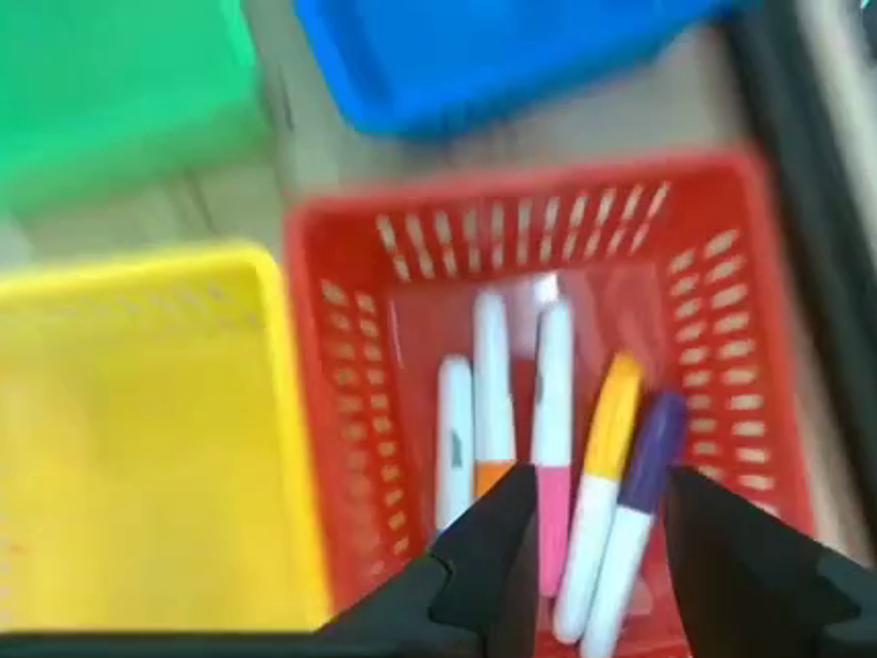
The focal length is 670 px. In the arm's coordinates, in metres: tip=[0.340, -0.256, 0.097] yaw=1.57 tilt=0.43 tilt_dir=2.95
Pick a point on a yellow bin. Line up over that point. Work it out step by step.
Yellow bin: at (95, 480)
Spot straight below the gripper: (547, 456)
Error right in the picture ≈ -0.134 m
Error up in the picture ≈ -0.007 m
Picture right, in the arm's axes = (cos(yaw), sin(yaw)) = (cos(1.57), sin(1.57)) = (0.001, 1.000)
Picture up, in the arm's axes = (-sin(yaw), cos(yaw)) = (-1.000, 0.001)
Move = error right × picture right + error up × picture up = -0.134 × (0.001, 1.000) + (-0.007) × (-1.000, 0.001) = (0.007, -0.134) m
Target = tip + move = (0.340, -0.256) + (0.007, -0.134) = (0.347, -0.390) m
Distance to move = √(0.007² + (-0.134)²) = 0.134 m
Lined up already (within 0.02 m)? 0.134 ≥ 0.02, so no
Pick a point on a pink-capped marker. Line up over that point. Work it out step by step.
Pink-capped marker: at (550, 439)
Spot straight below the gripper: (547, 456)
Error right in the picture ≈ 0.001 m
Error up in the picture ≈ 0.005 m
Picture right, in the arm's axes = (cos(yaw), sin(yaw)) = (cos(1.57), sin(1.57)) = (0.001, 1.000)
Picture up, in the arm's axes = (-sin(yaw), cos(yaw)) = (-1.000, 0.001)
Move = error right × picture right + error up × picture up = 0.001 × (0.001, 1.000) + 0.005 × (-1.000, 0.001) = (-0.005, 0.001) m
Target = tip + move = (0.340, -0.256) + (-0.005, 0.001) = (0.335, -0.255) m
Distance to move = √((-0.005)² + 0.001²) = 0.005 m
Lined up already (within 0.02 m)? 0.005 < 0.02, so yes
